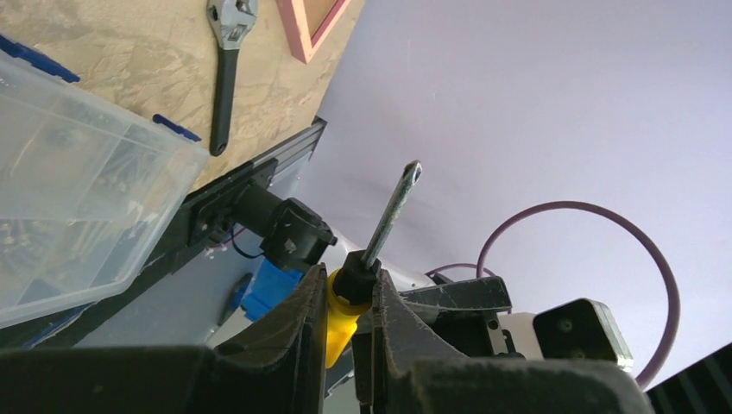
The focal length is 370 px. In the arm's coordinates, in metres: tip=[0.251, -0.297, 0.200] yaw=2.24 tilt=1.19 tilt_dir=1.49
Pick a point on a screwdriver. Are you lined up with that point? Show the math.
Screwdriver: at (351, 280)
Where the gripper would land if lowered straight down: (47, 98)
Error right in the picture ≈ 0.000 m
Error up in the picture ≈ 0.023 m, ignoring height (the point only appears below the landing spot because of the viewpoint)
Picture right, in the arm's axes = (cos(yaw), sin(yaw)) = (cos(2.24), sin(2.24)) = (-0.620, 0.784)
Picture up, in the arm's axes = (-sin(yaw), cos(yaw)) = (-0.784, -0.620)
Move = error right × picture right + error up × picture up = 0.000 × (-0.620, 0.784) + 0.023 × (-0.784, -0.620) = (-0.018, -0.014) m
Target = tip + move = (0.251, -0.297) + (-0.018, -0.014) = (0.233, -0.311) m
Length of the move = √((-0.018)² + (-0.014)²) = 0.023 m
Lined up (within 0.02 m)? 0.023 ≥ 0.02, so no
